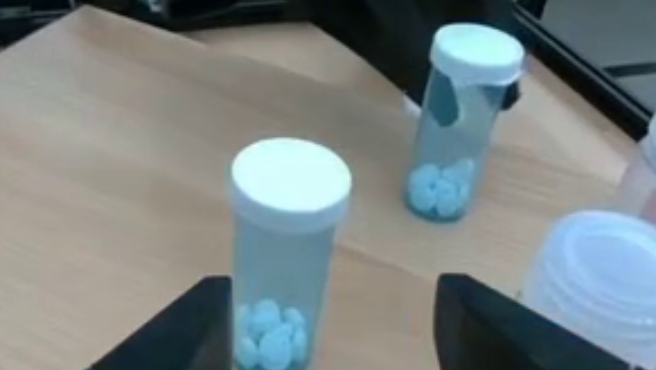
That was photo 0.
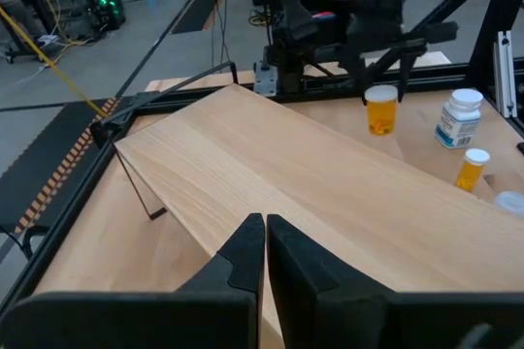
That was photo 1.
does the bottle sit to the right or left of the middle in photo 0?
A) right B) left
A)
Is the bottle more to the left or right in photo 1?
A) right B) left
A)
